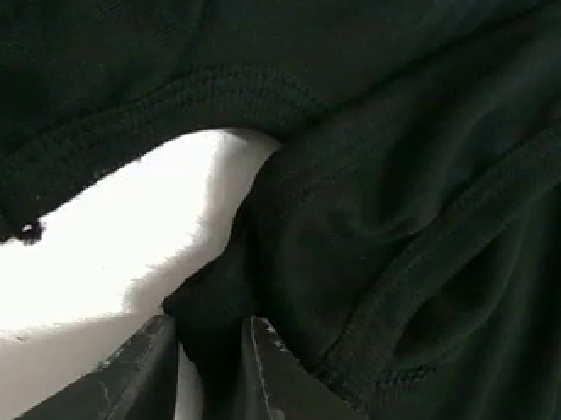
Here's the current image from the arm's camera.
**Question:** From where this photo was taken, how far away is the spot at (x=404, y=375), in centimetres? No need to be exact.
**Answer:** 17 cm

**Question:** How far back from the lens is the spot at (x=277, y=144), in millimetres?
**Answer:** 165 mm

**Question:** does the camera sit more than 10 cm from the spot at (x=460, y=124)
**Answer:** yes

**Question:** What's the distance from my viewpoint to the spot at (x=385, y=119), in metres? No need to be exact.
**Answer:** 0.17 m

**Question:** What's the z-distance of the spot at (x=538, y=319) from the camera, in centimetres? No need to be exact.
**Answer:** 20 cm

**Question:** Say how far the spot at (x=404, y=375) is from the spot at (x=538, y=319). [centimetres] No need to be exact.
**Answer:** 6 cm

